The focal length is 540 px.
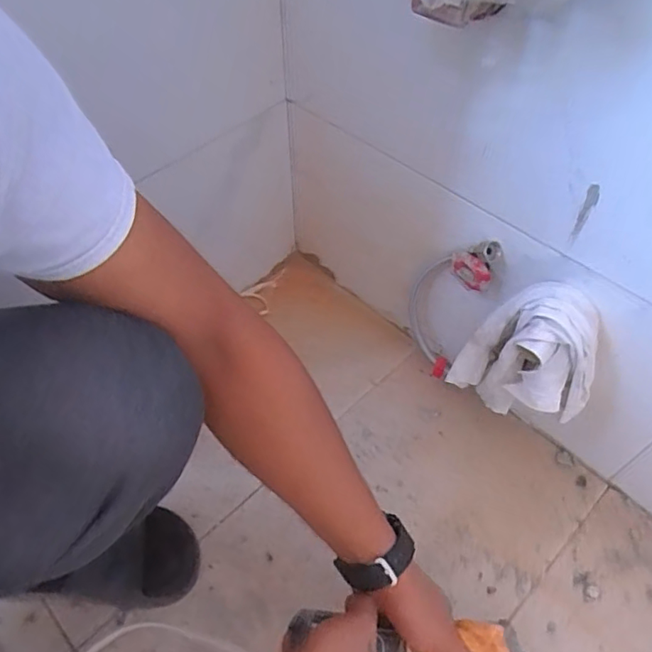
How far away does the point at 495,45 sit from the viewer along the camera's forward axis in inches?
18.52

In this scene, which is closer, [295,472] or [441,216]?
[295,472]

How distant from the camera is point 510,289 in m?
0.608

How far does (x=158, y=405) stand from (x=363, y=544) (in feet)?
0.776

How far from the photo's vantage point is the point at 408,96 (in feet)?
1.966

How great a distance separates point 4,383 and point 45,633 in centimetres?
48.1

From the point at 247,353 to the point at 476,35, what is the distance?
35.5 cm

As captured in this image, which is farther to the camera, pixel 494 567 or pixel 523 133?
pixel 494 567

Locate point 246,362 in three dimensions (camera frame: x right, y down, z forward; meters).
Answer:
(-0.057, 0.027, 0.395)

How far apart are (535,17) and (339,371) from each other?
1.667 ft

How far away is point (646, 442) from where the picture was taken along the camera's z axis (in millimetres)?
614

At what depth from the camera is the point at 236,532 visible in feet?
2.157

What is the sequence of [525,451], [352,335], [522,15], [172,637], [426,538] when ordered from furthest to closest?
[352,335], [525,451], [426,538], [172,637], [522,15]

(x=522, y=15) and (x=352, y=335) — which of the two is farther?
(x=352, y=335)

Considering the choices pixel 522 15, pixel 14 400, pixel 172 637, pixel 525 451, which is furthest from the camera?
pixel 525 451

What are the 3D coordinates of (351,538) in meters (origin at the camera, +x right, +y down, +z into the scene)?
(0.021, 0.176, 0.450)

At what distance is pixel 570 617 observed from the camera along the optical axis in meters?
0.608

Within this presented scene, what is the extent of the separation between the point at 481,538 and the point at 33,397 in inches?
21.74

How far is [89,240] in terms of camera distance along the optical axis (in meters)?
0.294

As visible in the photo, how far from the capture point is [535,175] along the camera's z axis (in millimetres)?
498

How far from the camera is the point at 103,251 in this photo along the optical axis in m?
0.307

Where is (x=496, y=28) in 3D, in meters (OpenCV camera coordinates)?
(0.143, -0.251, 0.458)

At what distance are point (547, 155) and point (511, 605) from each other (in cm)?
48.6
